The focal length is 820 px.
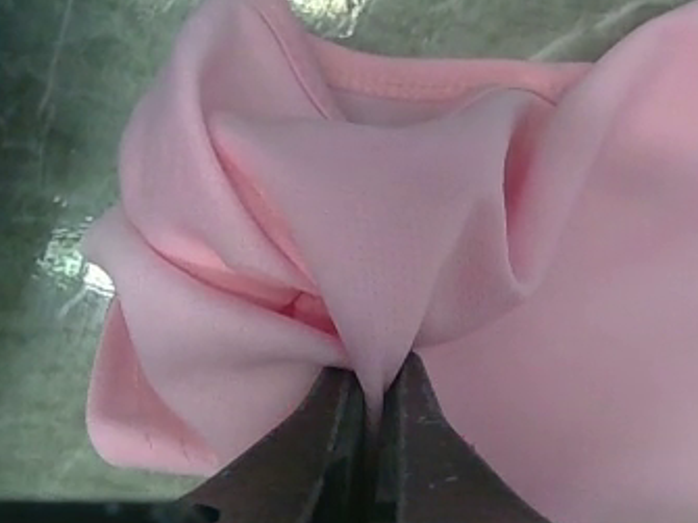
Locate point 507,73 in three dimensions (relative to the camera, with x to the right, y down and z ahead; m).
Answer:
(0.045, -0.053, 0.227)

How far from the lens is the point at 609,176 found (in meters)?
0.217

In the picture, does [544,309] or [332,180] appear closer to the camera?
[332,180]

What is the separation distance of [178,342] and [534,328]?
11.2 centimetres

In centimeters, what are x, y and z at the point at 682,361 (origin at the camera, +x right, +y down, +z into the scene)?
(10.0, 3.0, 23.5)

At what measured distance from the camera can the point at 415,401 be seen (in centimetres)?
11.4

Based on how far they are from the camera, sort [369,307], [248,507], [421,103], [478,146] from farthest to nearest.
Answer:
[421,103] → [478,146] → [369,307] → [248,507]

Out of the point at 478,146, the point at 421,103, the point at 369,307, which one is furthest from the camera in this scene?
the point at 421,103

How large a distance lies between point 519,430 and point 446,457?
0.497ft

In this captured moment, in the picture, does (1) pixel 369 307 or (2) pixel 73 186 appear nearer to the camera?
(1) pixel 369 307

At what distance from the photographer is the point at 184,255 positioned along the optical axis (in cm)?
15.5

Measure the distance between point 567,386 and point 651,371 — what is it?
26 millimetres

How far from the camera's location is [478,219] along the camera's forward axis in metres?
0.169

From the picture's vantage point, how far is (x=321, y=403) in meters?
0.113

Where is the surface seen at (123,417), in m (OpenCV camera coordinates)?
(-0.049, 0.034, 0.181)

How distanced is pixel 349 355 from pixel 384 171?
41mm

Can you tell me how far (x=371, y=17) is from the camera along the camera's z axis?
0.230m

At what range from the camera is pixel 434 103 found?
0.738 feet

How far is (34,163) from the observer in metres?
0.236

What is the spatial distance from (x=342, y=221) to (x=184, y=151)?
0.033 m

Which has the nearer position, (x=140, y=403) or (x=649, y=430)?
(x=140, y=403)

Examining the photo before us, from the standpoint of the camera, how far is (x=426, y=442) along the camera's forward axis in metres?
0.098

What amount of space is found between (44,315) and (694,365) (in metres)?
0.193
